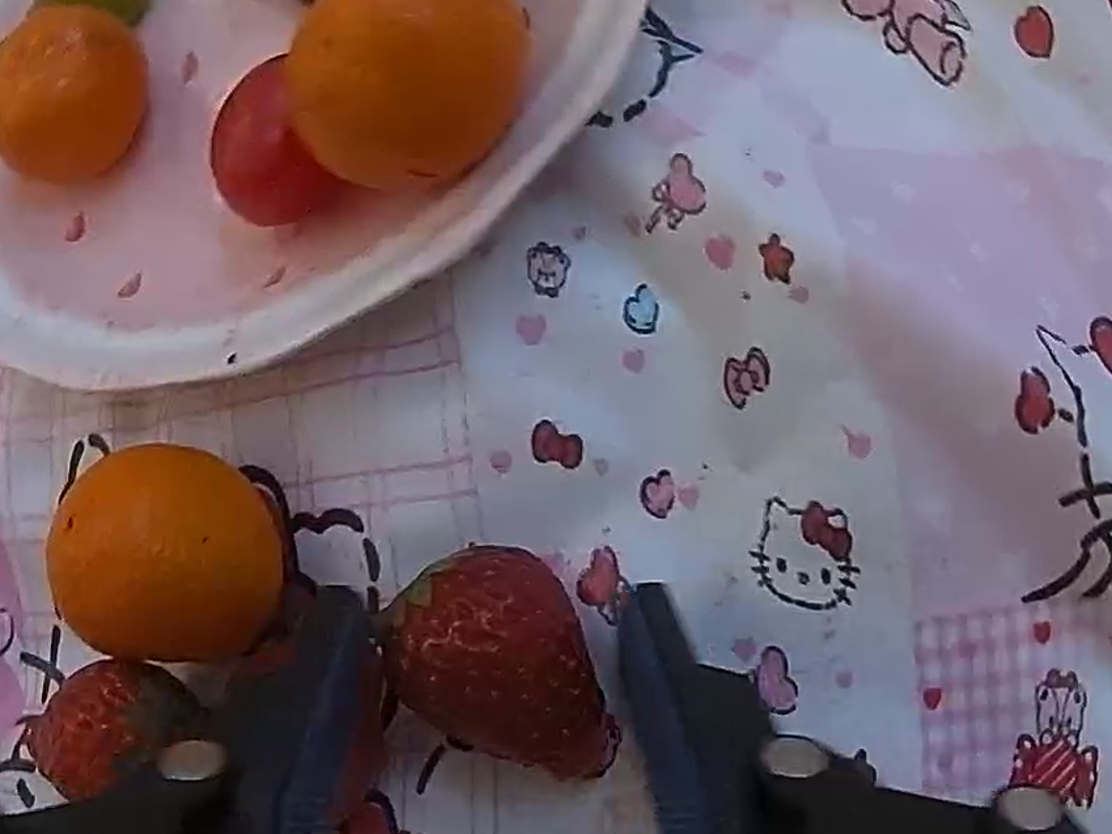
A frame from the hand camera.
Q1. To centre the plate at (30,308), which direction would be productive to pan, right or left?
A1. left

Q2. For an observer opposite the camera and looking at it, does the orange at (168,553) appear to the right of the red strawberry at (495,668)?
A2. yes

